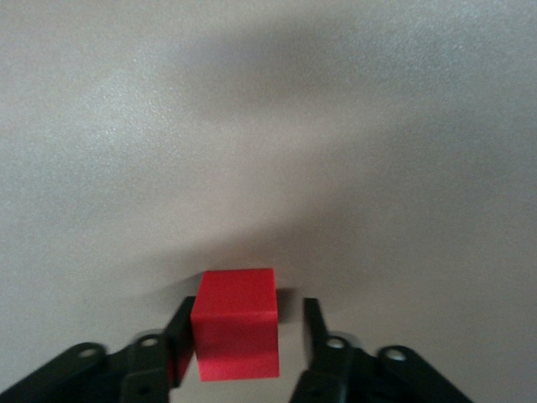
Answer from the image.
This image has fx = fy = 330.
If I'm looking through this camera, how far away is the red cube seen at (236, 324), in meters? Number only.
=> 0.127
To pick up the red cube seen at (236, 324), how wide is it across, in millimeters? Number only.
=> 34
